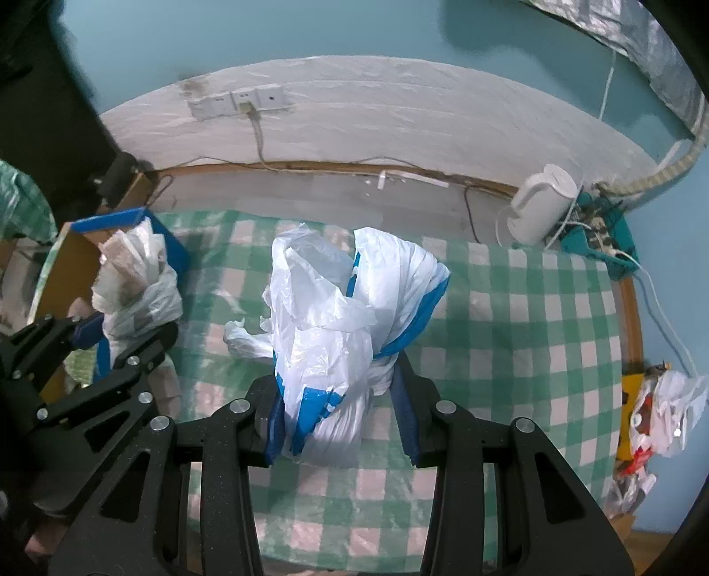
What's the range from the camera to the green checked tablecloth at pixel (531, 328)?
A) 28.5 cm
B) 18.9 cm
A) 28.5 cm
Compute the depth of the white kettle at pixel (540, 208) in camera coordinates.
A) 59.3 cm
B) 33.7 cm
A) 59.3 cm
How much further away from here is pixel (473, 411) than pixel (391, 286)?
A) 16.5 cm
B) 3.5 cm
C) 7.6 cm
A) 16.5 cm
